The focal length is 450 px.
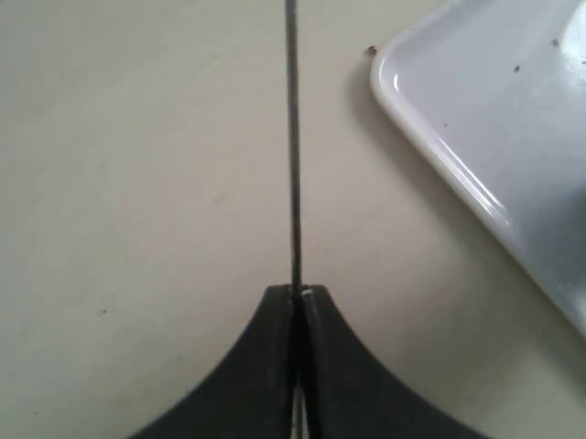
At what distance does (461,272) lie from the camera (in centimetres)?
25.1

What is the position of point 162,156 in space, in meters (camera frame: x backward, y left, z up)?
(-0.266, 0.076, 0.025)

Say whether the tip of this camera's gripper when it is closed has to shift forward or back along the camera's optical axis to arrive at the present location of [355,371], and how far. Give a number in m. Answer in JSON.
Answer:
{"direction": "back", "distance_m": 0.043}

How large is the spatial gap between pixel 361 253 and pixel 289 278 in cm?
4.2

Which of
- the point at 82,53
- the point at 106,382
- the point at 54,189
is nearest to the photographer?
the point at 106,382

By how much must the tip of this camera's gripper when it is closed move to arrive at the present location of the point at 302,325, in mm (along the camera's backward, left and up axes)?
(19, -1, 4)

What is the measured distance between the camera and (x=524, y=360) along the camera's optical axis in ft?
0.787

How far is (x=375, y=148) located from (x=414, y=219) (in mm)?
47

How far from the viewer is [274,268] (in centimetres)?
25.0

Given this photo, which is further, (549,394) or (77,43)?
(77,43)

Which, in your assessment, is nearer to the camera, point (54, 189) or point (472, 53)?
point (54, 189)

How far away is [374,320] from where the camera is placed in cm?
24.4

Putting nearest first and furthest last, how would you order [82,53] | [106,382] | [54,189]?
1. [106,382]
2. [54,189]
3. [82,53]

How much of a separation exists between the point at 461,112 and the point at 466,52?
41 millimetres

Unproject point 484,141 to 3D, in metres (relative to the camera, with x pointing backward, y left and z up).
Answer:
(-0.270, -0.115, 0.034)

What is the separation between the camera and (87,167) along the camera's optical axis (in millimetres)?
264

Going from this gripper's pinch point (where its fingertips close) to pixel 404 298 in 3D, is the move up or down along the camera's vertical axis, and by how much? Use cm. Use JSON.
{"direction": "down", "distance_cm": 2.3}

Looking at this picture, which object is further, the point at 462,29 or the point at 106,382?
the point at 462,29

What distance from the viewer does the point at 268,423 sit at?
0.061 m

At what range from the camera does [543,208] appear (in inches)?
10.23

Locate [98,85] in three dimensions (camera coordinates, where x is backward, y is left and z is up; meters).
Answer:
(-0.277, 0.118, 0.069)

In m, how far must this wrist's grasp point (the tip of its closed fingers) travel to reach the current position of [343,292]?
0.132

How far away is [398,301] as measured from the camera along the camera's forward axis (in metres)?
0.246

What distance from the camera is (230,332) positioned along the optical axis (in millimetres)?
242

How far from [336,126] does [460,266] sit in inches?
4.21

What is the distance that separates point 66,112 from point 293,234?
0.509 feet
